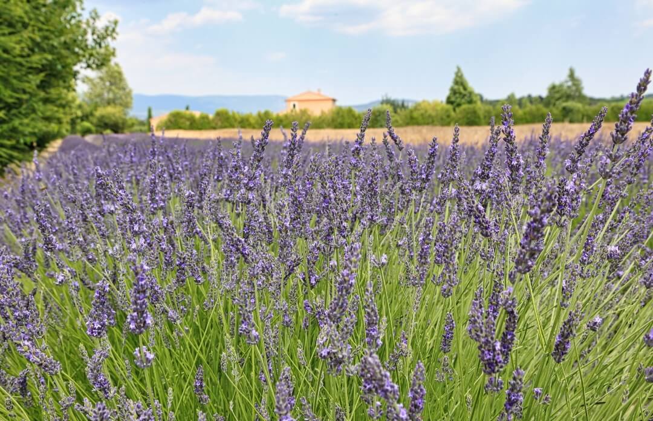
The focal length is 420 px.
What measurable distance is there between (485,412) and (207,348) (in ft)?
4.67

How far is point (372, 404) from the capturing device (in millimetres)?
1278

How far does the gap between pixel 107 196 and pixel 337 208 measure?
163 cm

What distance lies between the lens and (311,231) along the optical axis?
2.23 m

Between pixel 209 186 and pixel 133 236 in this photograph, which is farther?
pixel 209 186

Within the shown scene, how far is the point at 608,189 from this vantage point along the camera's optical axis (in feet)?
7.27

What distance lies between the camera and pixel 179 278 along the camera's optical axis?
2.12m

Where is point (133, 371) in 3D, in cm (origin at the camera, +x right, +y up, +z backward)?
(-102, -85, -222)

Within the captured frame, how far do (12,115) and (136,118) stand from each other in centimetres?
4913

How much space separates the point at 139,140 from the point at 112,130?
39114 mm

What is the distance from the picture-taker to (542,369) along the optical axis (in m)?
1.50

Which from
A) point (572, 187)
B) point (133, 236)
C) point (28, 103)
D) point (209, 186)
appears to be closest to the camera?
point (572, 187)

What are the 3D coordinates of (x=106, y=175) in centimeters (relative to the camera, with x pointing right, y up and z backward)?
(-107, 17, -204)

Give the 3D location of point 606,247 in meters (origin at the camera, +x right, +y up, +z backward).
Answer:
(1.35, -0.18, -2.01)

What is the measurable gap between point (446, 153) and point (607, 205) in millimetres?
3868

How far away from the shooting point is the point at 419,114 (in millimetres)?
23562

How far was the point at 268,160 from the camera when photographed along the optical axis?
4.39m

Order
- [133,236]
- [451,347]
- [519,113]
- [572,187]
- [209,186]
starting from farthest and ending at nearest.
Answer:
[519,113] > [209,186] > [133,236] > [451,347] > [572,187]

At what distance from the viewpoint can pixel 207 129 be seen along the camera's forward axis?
34312mm

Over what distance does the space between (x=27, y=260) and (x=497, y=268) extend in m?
2.53

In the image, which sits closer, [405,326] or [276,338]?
[276,338]

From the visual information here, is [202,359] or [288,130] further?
[288,130]

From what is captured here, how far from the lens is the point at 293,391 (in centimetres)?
173
